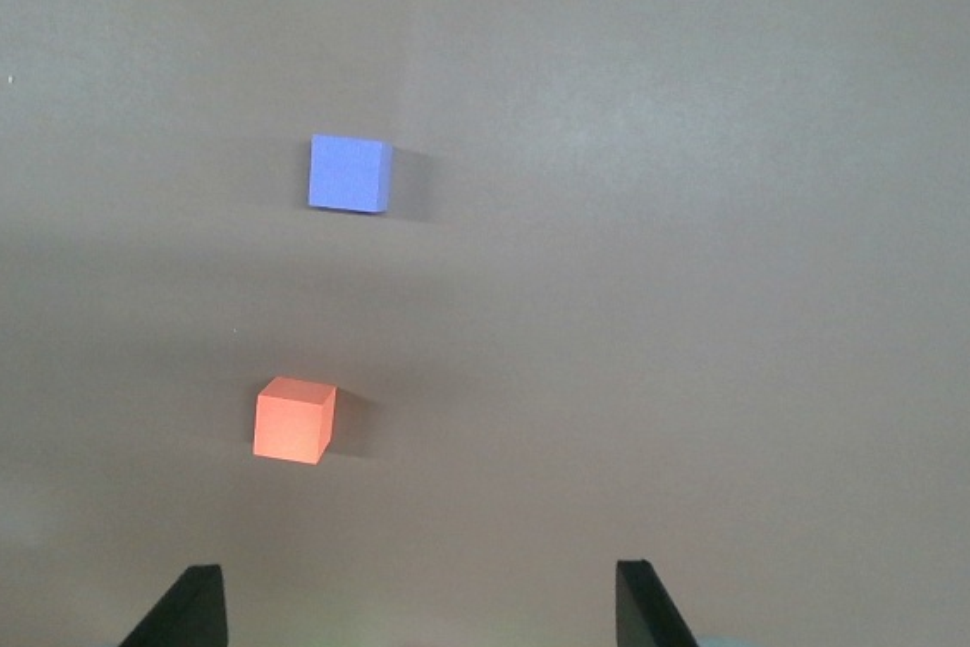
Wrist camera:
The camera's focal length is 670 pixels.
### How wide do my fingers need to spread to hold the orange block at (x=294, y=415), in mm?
70

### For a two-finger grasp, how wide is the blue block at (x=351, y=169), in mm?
67

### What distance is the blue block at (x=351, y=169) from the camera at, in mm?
562

